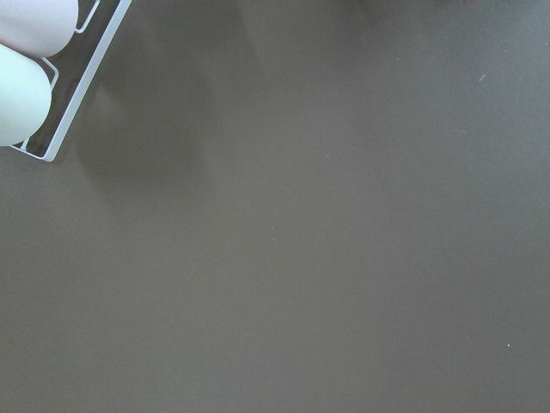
Please tell me the depth of the spot at pixel (37, 77) as seen from the camera. Measure in inches. Round it.
=> 12 in.
From the spot at pixel (37, 77), how far is the spot at pixel (156, 331) in inches? Round it.
=> 9 in.
What distance separates the spot at pixel (249, 345) from the spot at pixel (104, 203) in inches? Round it.
=> 8 in.
I'd like the distance from the camera to the spot at pixel (104, 203). Measure in inches. Round it.
=> 15 in.
Please estimate how far the spot at pixel (360, 217) lies from the spot at pixel (482, 21). Measure in inches. Round it.
=> 9 in.
How far back from the lens is the spot at pixel (482, 21) in inches? Round it.
=> 15 in.
What's the distance to the spot at pixel (156, 331) from the camera position in inches? Round it.
=> 15 in.
For this image, determine the depth of the spot at pixel (360, 217). Measure in inches. Round it.
=> 15 in.
